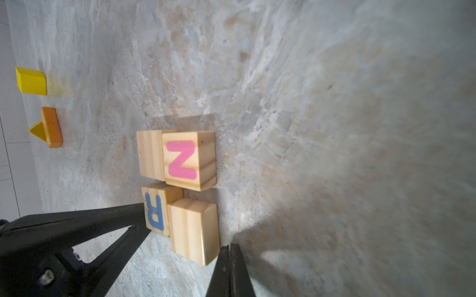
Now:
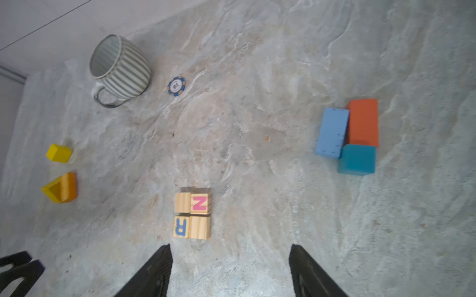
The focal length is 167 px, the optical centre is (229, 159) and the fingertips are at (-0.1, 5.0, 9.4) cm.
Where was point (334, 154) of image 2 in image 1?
out of view
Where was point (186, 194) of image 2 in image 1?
[155, 135]
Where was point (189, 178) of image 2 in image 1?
[164, 94]
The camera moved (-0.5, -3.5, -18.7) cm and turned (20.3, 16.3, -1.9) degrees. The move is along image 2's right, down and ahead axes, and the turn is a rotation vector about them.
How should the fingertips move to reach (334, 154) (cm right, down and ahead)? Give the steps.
Match in image 1: out of view, so can't triangulate
Depth by eye ~ 21.7 cm
Right of the camera = (x - centre x) * depth / focal length = (334 - 229) * 21.7 / 167 = 13.6 cm
Down from the camera = (y - centre y) * depth / focal length = (154 - 159) * 21.7 / 167 = -0.6 cm
Offset = (right, down, depth) - fingertips = (13.6, -0.6, 21.7) - (-0.1, 5.0, 9.4) = (13.7, -5.6, 12.3) cm
Between the fingers? no
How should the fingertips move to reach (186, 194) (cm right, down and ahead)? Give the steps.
Match in image 1: (155, 135)
Lens distortion: small
Corrected for the turn = (155, 135) rotated by (-20.3, -16.3, 1.9) degrees = (86, 193)
Disparity in x = 86 - 186 = -100 px
Pixels from centre = 86 - 229 = -143 px
Depth = (focal length * move right - pixels from centre * move ahead) / disparity = (167 * (-0.5) - (-143) * (-18.7)) / (-100) = (-83.5 - 2674.1) / (-100) = -2757.6 / (-100) = 27.6 cm
Right of the camera ~ -7.0 cm
Down from the camera ~ 5.2 cm
Offset = (right, down, depth) - fingertips = (-7.0, 5.2, 27.6) - (-0.1, 5.0, 9.4) = (-6.9, 0.2, 18.2) cm
Between the fingers? no
